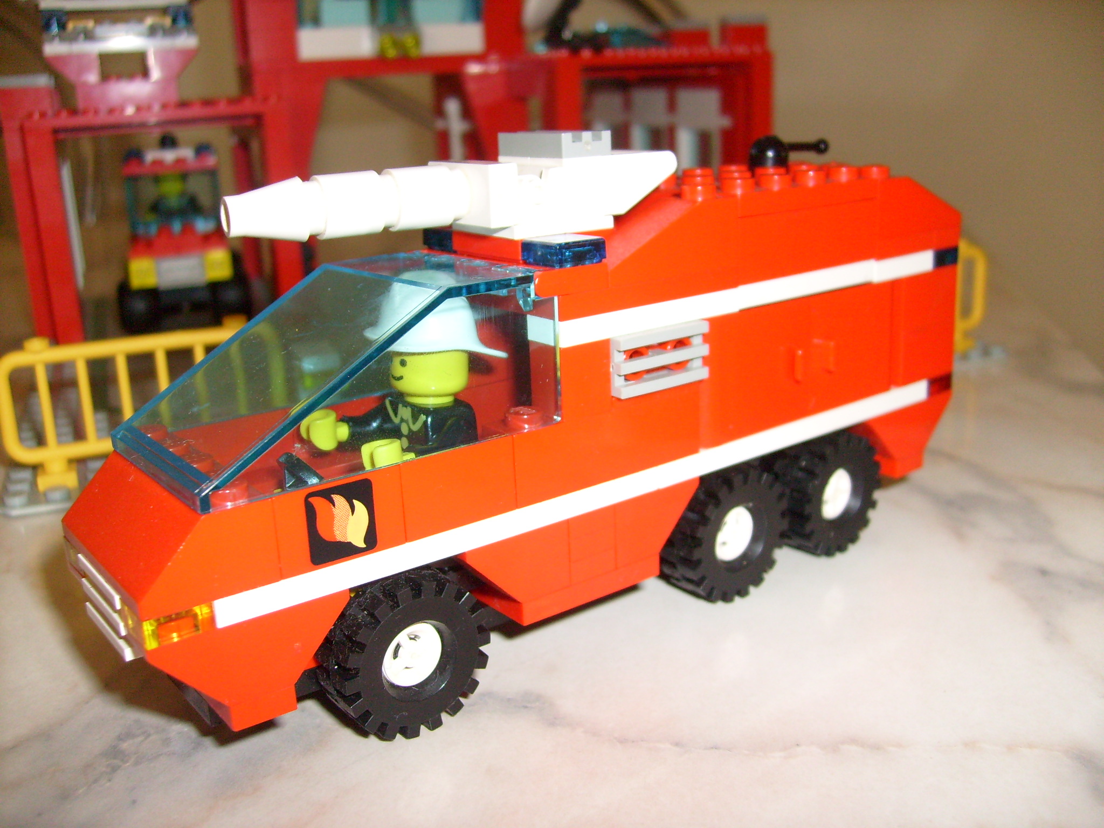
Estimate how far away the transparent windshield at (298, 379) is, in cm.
13.9
